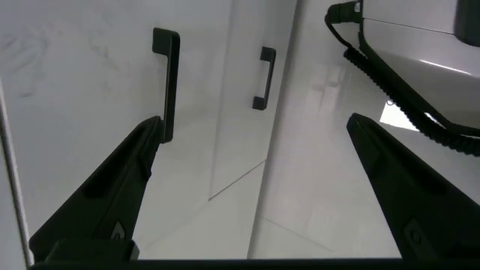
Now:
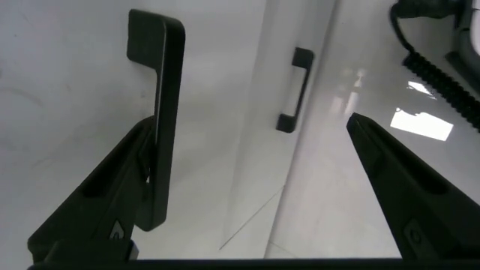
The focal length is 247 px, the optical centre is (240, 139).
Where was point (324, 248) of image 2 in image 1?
[306, 216]
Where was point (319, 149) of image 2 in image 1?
[297, 132]
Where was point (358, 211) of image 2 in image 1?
[330, 182]
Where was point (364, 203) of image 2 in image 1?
[334, 174]
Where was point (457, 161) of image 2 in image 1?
[400, 134]
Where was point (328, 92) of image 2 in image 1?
[301, 85]
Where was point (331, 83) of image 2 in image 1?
[303, 77]
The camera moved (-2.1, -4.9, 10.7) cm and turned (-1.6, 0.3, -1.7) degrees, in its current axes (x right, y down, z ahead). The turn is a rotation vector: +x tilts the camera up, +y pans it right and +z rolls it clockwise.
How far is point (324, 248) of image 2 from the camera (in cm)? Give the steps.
Match in image 1: (306, 216)
Lens distortion: small
With the camera's turn undone = (306, 216) rotated by (1.6, -0.3, 1.7) degrees = (302, 210)
Shift in y = 210 - 248 = -38 px
Pixels from centre = 210 - 139 = 71 px
Depth = (focal length · move down - pixels from centre · move ahead) / shift = (247 · (-4.9) - 71 · 10.7) / (-38) = (-1210.3 - 759.7) / (-38) = -1970 / (-38) = 51.8 cm
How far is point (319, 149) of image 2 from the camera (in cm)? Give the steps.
Match in image 1: (297, 132)
Lens distortion: small
With the camera's turn undone = (297, 132) rotated by (1.6, -0.3, 1.7) degrees = (296, 127)
Shift in x = 296 - 319 = -23 px
Pixels from centre = 296 - 240 = 56 px
Depth = (focal length · move right - pixels from centre · move ahead) / shift = (247 · (-2.1) - 56 · 10.7) / (-23) = (-518.7 - 599.2) / (-23) = -1117.9 / (-23) = 48.6 cm
